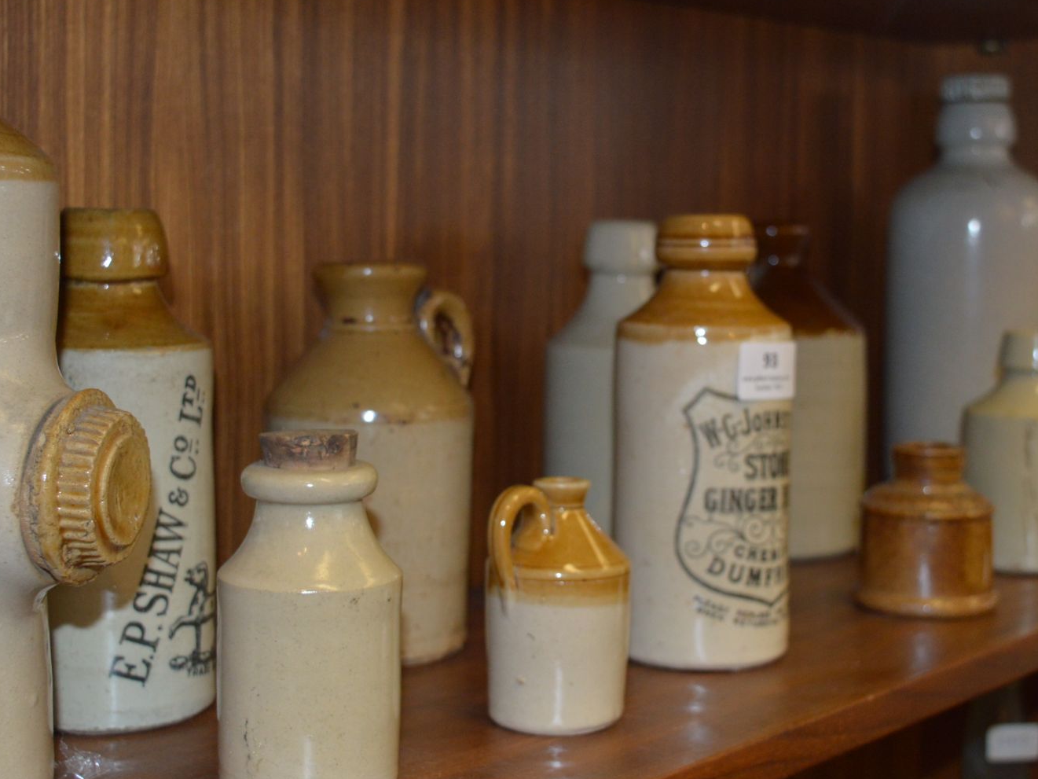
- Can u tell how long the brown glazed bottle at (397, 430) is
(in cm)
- Approximately 16.3 cm
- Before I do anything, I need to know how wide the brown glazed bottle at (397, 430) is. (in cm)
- Approximately 8.2 cm
